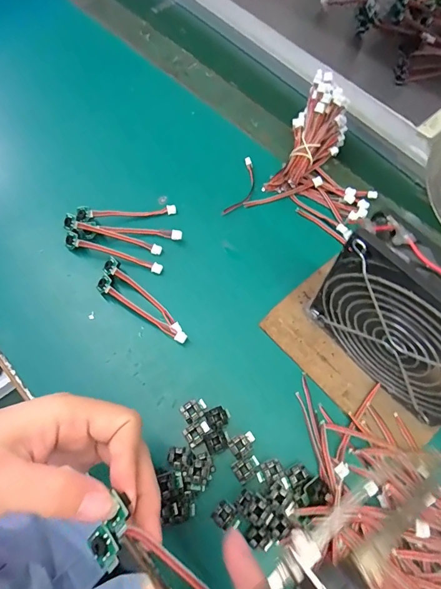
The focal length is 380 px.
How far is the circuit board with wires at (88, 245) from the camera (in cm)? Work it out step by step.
Edge pixels: (65, 239), (161, 273)
Physical size ≈ 8.8 cm
Apparent size = √((161 − 65)² + (273 − 239)²) = 102 px
Depth = focal length × physical size / apparent size = 380 × 8.8 / 102 = 32.8 cm
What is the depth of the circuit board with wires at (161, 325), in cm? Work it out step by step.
Edge pixels: (98, 281), (186, 340)
Physical size ≈ 8.5 cm
Apparent size = √((186 − 98)² + (340 − 281)²) = 106 px
Depth = focal length × physical size / apparent size = 380 × 8.5 / 106 = 30.5 cm
